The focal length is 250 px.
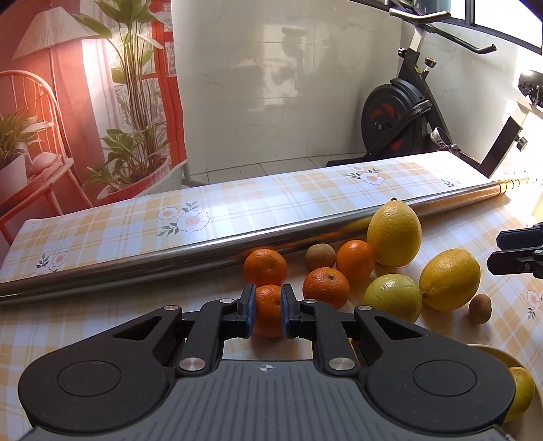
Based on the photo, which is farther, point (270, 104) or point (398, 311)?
point (270, 104)

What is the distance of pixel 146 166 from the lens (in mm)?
842

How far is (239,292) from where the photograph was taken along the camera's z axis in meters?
0.210

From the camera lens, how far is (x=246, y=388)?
0.052m

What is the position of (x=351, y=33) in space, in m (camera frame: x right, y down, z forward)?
(0.451, -1.048, 1.003)

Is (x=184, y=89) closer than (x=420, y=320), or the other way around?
(x=420, y=320)

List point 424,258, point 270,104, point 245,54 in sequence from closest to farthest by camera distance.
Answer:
point 424,258, point 245,54, point 270,104

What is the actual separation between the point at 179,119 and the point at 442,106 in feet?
4.141

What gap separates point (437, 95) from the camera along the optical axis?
0.955 m

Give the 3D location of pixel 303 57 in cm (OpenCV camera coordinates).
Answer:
(18.2, -87.3, 106.4)

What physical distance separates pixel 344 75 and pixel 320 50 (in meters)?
0.210

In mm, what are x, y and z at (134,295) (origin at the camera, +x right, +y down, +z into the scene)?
(-120, 60, 203)

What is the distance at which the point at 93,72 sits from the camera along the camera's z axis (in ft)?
1.655

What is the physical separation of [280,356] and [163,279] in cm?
11.9

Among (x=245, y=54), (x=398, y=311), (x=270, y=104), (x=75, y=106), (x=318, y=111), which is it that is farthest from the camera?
(x=318, y=111)

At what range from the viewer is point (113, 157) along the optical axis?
706mm

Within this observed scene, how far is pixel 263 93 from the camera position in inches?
44.88

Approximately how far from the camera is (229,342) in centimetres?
17.6

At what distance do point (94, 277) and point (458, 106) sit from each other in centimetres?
144.6

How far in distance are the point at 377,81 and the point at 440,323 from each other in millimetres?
1492

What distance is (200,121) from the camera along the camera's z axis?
112.5cm

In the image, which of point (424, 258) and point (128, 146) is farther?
point (128, 146)

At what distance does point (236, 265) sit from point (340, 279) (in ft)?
0.302
